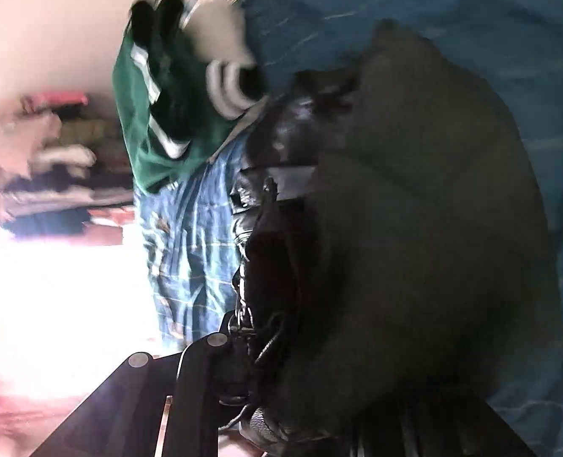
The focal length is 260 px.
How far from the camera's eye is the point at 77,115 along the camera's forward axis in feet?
3.89

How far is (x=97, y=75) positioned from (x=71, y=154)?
45.9cm

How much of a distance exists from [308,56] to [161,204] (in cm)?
37.5

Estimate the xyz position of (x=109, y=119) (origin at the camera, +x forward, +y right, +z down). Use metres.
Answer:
(1.423, -1.228, -0.763)

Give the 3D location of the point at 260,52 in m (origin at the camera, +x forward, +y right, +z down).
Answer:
(0.230, -0.022, -0.188)

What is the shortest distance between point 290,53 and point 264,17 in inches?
2.90

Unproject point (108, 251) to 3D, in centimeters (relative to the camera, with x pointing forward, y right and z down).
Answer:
(141.1, -112.1, 15.7)

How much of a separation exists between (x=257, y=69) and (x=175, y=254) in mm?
334

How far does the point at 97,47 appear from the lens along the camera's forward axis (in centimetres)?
71.8

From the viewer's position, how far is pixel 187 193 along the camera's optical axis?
0.37 m

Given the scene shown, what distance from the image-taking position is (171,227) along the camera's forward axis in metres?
0.43

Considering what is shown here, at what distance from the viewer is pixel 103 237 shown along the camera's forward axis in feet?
4.49

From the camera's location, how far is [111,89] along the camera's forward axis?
108.5cm

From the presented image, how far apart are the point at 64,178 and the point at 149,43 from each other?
54.32 inches

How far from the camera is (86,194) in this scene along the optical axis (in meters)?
1.21

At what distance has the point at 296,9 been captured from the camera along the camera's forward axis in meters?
0.19

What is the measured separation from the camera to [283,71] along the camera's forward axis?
0.22m
